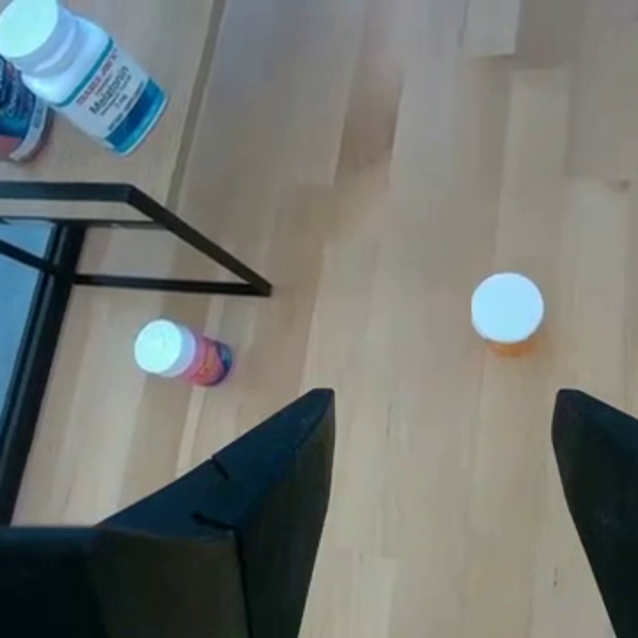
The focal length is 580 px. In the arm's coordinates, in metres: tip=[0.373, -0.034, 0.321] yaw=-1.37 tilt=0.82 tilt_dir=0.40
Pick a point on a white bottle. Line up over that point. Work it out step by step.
White bottle: pixel (80, 71)
Going straight down, the gripper lands at: (507, 551)
Offset right in the image ≈ -0.191 m
Offset up in the image ≈ 0.220 m
Image right, in the arm's axes = (cos(yaw), sin(yaw)) = (cos(-1.37), sin(-1.37)) = (0.199, -0.980)
Image up, in the arm's axes = (-sin(yaw), cos(yaw)) = (0.980, 0.199)
Move = offset right · image right + offset up · image up = -0.191 · (0.199, -0.980) + 0.220 · (0.980, 0.199) = (0.178, 0.231) m
New position = tip + move = (0.373, -0.034) + (0.178, 0.231) = (0.551, 0.197) m
Length of the move = √(0.178² + 0.231²) = 0.292 m
Lined up before moving (within 0.02 m)? 0.292 ≥ 0.02, so no
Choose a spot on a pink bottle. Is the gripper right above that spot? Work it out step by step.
Pink bottle: pixel (176, 353)
Going straight down, the gripper lands at: (507, 551)
Offset right in the image ≈ -0.211 m
Offset up in the image ≈ 0.125 m
Image right, in the arm's axes = (cos(yaw), sin(yaw)) = (cos(-1.37), sin(-1.37)) = (0.199, -0.980)
Image up, in the arm's axes = (-sin(yaw), cos(yaw)) = (0.980, 0.199)
Move = offset right · image right + offset up · image up = -0.211 · (0.199, -0.980) + 0.125 · (0.980, 0.199) = (0.081, 0.232) m
New position = tip + move = (0.373, -0.034) + (0.081, 0.232) = (0.454, 0.198) m
Length of the move = √(0.081² + 0.232²) = 0.246 m
Lined up (within 0.02 m)? 0.246 ≥ 0.02, so no
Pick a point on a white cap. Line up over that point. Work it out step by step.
White cap: pixel (505, 295)
Going straight down, the gripper lands at: (507, 551)
Offset right in the image ≈ 0.015 m
Offset up in the image ≈ 0.146 m
Image right, in the arm's axes = (cos(yaw), sin(yaw)) = (cos(-1.37), sin(-1.37)) = (0.199, -0.980)
Image up, in the arm's axes = (-sin(yaw), cos(yaw)) = (0.980, 0.199)
Move = offset right · image right + offset up · image up = 0.015 · (0.199, -0.980) + 0.146 · (0.980, 0.199) = (0.146, 0.014) m
New position = tip + move = (0.373, -0.034) + (0.146, 0.014) = (0.519, -0.020) m
Length of the move = √(0.146² + 0.014²) = 0.147 m
Lined up before moving (within 0.02 m)? 0.147 ≥ 0.02, so no
